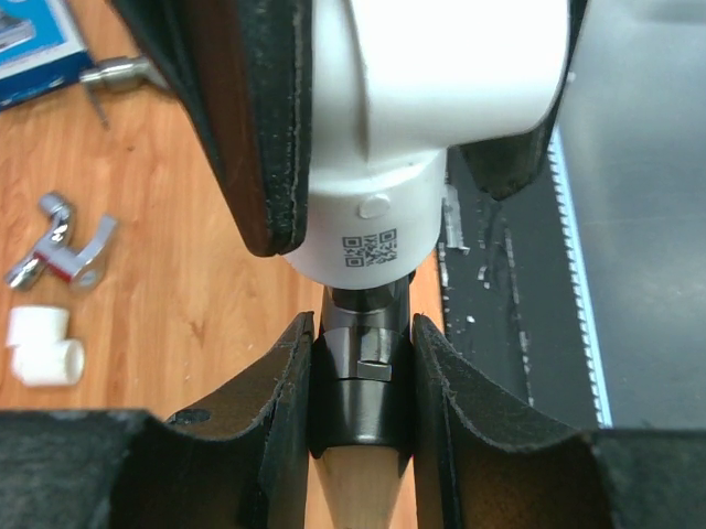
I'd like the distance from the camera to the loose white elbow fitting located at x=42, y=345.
Approx. 0.355 m
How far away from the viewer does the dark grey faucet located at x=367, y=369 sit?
Approx. 0.111 m
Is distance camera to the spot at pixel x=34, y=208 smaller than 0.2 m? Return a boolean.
False
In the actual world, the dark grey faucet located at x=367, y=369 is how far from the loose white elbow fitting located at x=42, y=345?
Approx. 0.338 m
